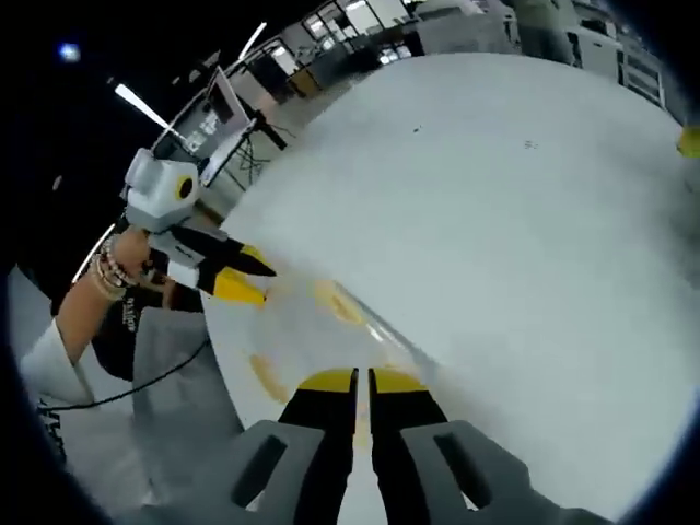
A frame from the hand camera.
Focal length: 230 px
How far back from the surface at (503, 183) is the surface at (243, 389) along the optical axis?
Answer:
52 millimeters
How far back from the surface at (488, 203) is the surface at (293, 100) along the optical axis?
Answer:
4198 millimeters
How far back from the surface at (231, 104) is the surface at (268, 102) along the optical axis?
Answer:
3750 millimeters
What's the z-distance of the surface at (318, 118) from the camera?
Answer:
712 millimeters
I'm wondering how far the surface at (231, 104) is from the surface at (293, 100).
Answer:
5372 millimeters
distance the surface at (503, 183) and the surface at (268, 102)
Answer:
6103 millimeters
